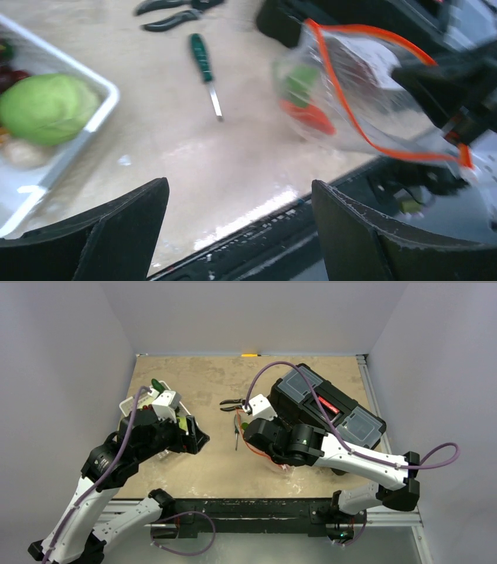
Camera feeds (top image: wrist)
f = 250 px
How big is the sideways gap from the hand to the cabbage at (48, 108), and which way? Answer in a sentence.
I'd say 22.4cm left.
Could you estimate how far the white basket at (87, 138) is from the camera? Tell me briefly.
Approximately 30.8cm.
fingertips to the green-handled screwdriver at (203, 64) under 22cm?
No
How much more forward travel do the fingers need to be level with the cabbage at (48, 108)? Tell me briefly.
The cabbage at (48, 108): 13.7cm.
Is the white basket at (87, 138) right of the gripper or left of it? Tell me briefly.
Left, judging by the image.
